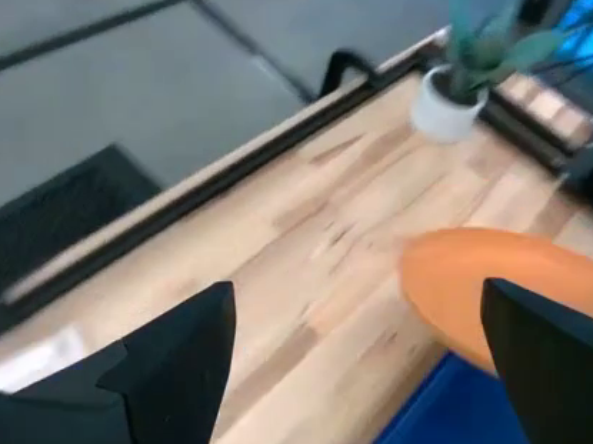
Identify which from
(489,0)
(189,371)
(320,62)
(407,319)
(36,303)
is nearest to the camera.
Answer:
(189,371)

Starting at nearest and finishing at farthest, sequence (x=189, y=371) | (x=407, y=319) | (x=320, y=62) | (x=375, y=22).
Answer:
1. (x=189, y=371)
2. (x=407, y=319)
3. (x=320, y=62)
4. (x=375, y=22)

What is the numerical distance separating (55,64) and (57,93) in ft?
0.535

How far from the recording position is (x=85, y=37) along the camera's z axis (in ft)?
6.462

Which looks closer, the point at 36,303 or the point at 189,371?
the point at 189,371

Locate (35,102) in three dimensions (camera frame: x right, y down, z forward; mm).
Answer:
(-973, -447, 1753)

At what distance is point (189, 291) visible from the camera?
53.8 centimetres

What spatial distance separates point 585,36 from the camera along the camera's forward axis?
2570mm

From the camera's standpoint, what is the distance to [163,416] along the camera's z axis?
2.71 inches

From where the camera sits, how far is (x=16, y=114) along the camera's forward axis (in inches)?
67.29

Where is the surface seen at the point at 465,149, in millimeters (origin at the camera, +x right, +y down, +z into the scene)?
(273, -118, 737)

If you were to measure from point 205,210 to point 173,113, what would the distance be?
1.348 meters

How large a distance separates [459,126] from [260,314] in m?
0.424

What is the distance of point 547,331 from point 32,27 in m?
2.342

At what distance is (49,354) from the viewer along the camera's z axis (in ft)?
1.554

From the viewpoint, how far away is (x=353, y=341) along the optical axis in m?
0.537

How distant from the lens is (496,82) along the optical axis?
0.638m

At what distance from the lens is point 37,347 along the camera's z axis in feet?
1.560

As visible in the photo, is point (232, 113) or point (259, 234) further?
point (232, 113)

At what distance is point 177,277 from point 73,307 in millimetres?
113

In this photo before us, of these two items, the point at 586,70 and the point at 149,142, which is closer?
the point at 149,142

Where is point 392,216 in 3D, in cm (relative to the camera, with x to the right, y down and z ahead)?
(13.4, -0.8, 64.3)

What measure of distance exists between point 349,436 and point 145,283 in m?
0.280
